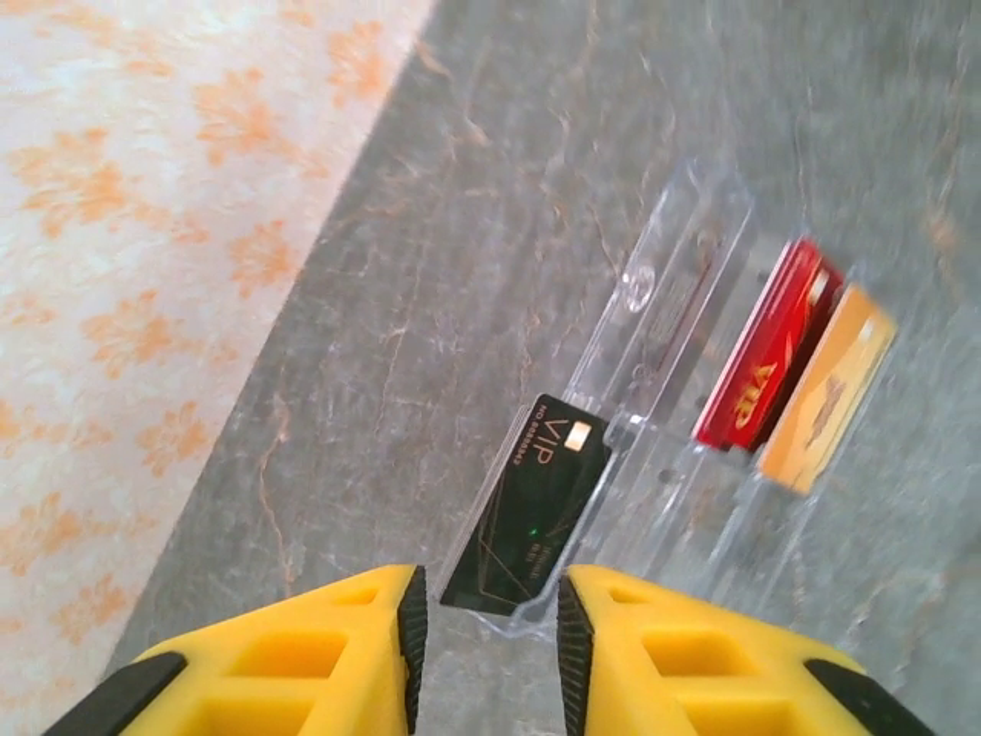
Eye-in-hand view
gripper approach offset of the orange card near 860,333 (cm) = 17
the black VIP card near 557,459 distance from viewpoint (cm) = 24
lateral gap from the fingertips to the red credit card near 794,305 (cm; count right as positive) = +12
gripper advance needed to reach the red credit card near 794,305 (cm) = 16
